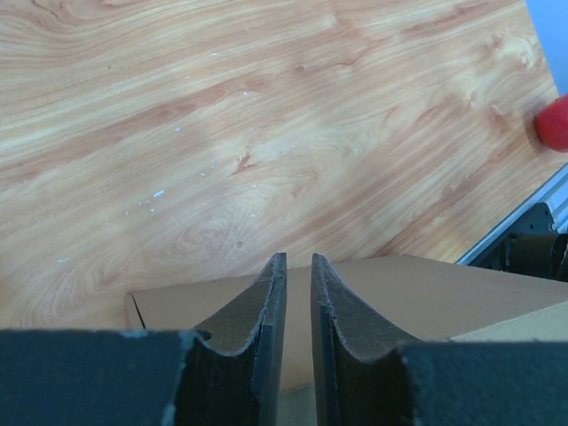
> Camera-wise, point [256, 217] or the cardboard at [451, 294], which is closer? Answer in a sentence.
When point [256, 217] and the cardboard at [451, 294] are compared by distance to the camera, the closer is the cardboard at [451, 294].
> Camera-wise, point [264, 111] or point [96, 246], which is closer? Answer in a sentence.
When point [264, 111] and point [96, 246] are compared by distance to the camera, the closer is point [96, 246].
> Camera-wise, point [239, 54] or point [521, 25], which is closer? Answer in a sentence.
When point [239, 54] and point [521, 25] are compared by distance to the camera, the closer is point [239, 54].
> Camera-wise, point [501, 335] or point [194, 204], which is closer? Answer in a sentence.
When point [501, 335] and point [194, 204] are compared by distance to the camera, the closer is point [501, 335].
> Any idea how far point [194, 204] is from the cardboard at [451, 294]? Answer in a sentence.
The direct distance between point [194, 204] and the cardboard at [451, 294] works out to 7.9 inches.
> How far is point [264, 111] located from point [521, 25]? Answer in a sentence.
The distance separating point [264, 111] and point [521, 25] is roughly 17.2 inches.
